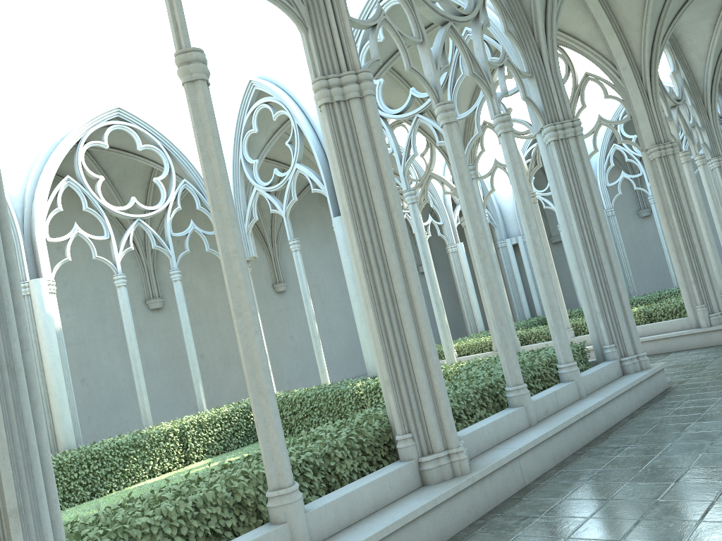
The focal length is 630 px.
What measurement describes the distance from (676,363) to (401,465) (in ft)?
25.1

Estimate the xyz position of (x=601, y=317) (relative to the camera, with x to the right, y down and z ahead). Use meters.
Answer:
(3.38, 0.66, 8.78)

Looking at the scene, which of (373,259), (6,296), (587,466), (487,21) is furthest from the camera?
(487,21)

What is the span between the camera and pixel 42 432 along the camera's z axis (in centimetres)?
335

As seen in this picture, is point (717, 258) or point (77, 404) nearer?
point (717, 258)

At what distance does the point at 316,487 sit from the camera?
500cm

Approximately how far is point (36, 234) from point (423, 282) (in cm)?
1752

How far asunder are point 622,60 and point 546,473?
960 cm

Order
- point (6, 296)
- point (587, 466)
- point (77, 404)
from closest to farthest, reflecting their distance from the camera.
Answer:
point (6, 296) → point (587, 466) → point (77, 404)

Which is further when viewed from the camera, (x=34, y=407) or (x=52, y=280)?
(x=52, y=280)

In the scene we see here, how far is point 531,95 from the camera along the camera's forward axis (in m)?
9.23

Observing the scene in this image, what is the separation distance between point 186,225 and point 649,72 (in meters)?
13.2

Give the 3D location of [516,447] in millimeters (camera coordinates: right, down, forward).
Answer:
(1461, 1667, 5877)

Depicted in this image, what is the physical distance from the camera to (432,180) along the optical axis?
2274 centimetres

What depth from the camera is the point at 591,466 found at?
19.5 feet

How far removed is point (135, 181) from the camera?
17.0 meters

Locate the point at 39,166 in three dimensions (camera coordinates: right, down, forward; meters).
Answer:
(-6.35, -2.05, 12.33)

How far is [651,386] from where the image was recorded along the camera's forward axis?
851 cm

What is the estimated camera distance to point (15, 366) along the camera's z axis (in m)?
3.24

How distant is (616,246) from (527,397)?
16.7 metres

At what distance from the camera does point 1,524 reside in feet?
9.53

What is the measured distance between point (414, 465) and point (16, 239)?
949cm

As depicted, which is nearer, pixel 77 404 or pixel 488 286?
pixel 488 286
